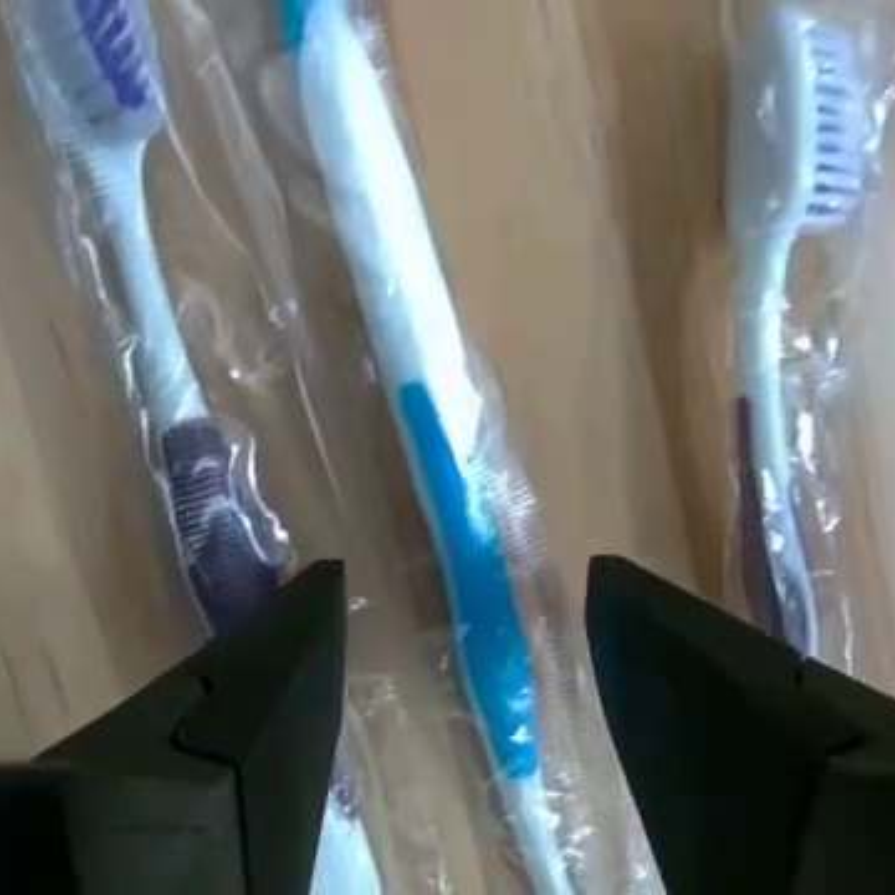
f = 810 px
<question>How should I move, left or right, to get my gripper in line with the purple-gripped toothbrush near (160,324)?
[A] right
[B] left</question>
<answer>[B]</answer>
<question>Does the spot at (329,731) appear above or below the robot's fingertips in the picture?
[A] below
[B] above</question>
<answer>[A]</answer>
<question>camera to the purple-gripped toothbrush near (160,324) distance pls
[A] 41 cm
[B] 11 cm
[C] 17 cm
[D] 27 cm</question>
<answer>[B]</answer>
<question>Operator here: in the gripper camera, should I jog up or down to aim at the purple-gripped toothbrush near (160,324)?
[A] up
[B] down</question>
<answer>[A]</answer>
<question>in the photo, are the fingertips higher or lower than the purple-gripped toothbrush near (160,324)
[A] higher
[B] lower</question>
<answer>[B]</answer>
